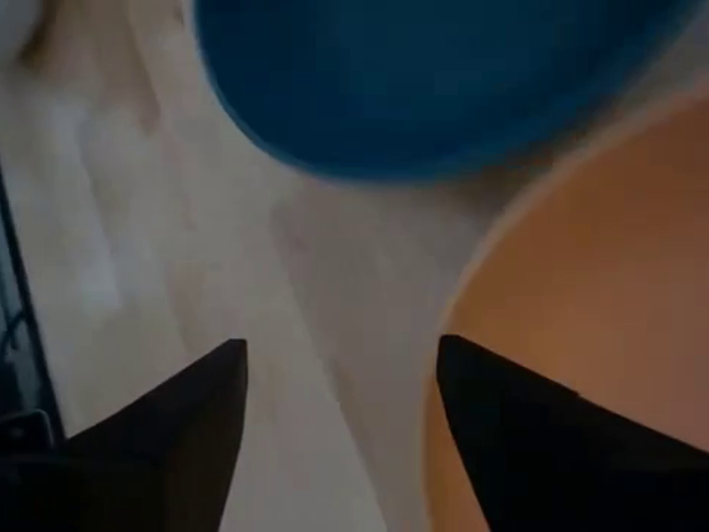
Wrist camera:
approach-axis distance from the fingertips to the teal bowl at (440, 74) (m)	0.104
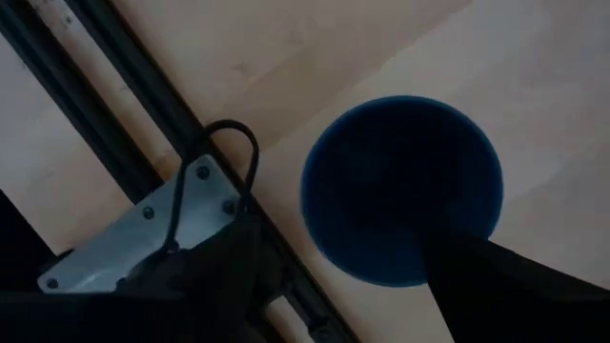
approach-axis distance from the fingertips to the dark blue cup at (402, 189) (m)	0.091
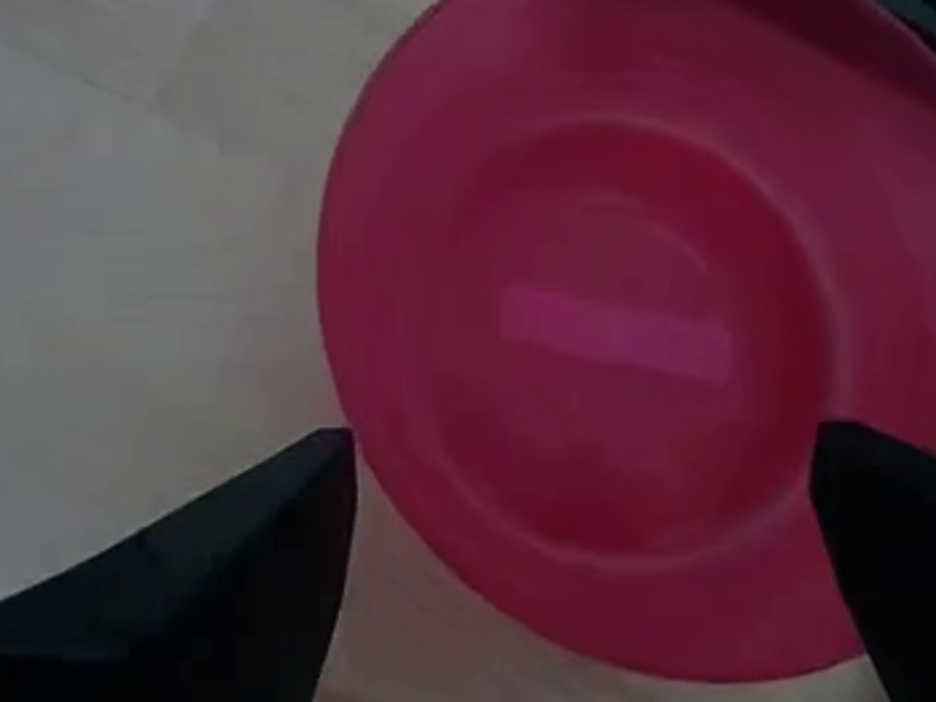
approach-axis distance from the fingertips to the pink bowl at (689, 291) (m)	0.068
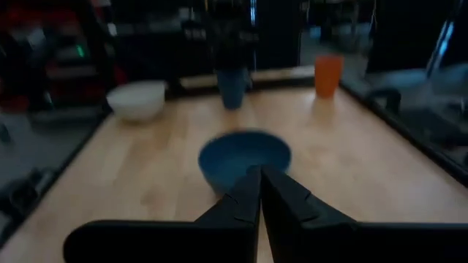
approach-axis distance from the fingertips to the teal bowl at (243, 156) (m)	0.301
